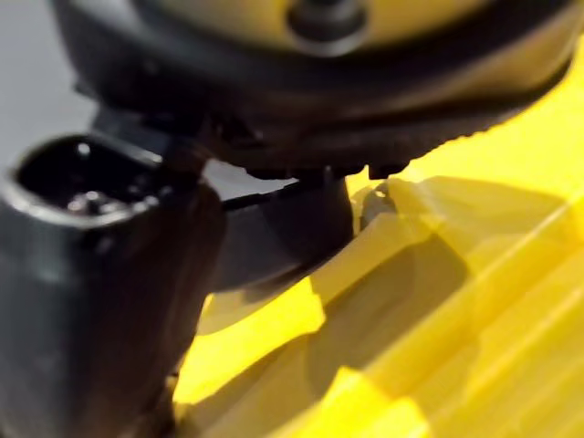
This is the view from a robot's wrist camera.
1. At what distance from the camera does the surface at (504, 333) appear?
It's 0.065 meters away.
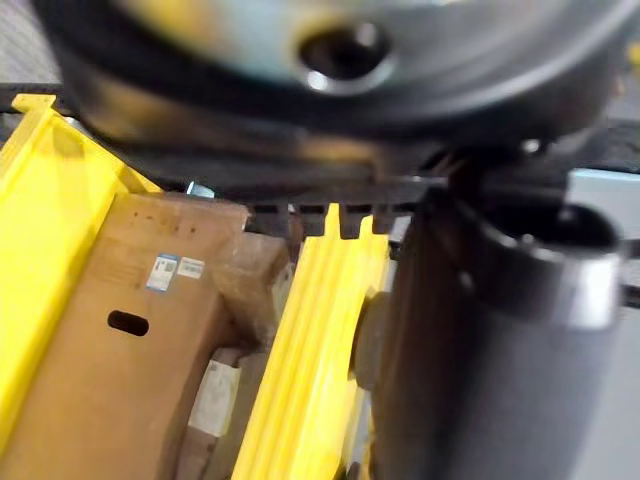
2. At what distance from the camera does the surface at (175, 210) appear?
It's 0.539 meters away.
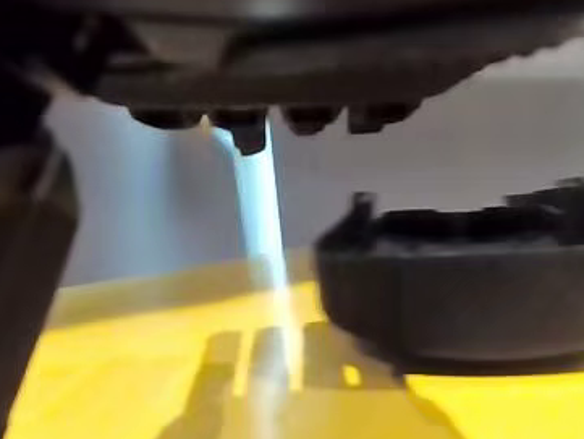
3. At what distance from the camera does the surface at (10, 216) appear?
It's 0.057 meters away.
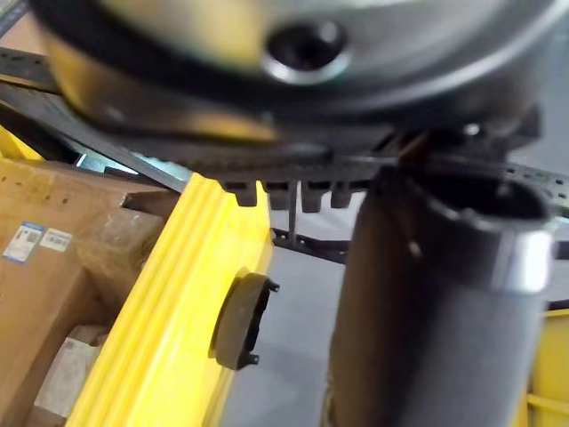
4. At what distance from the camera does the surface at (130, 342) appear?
It's 0.203 meters away.
